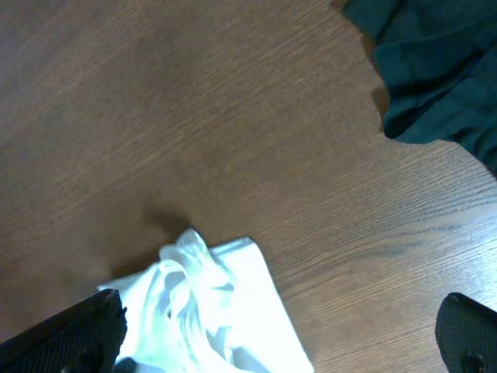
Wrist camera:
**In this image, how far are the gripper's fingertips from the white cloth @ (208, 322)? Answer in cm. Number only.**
26.2

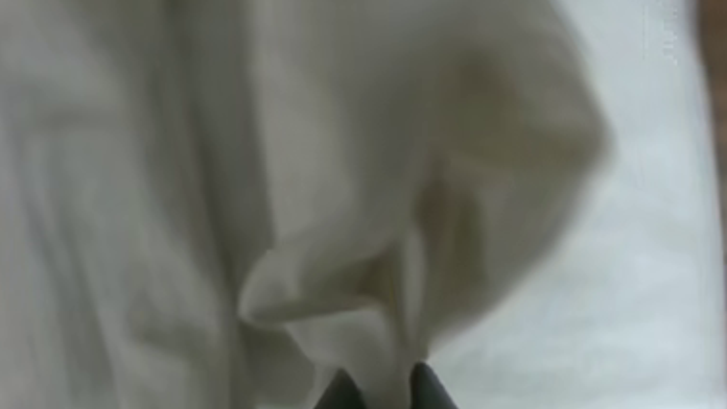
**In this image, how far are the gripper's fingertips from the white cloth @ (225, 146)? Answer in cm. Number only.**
6.9

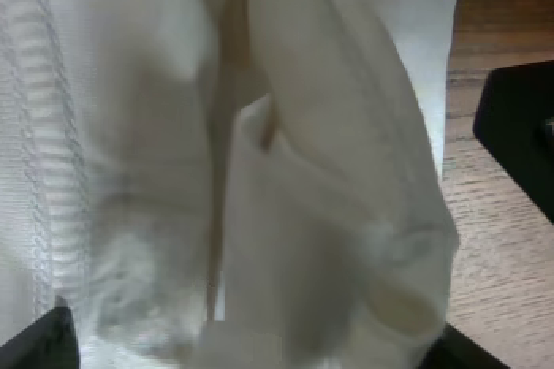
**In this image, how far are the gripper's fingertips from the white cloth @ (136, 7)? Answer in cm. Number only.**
6.5

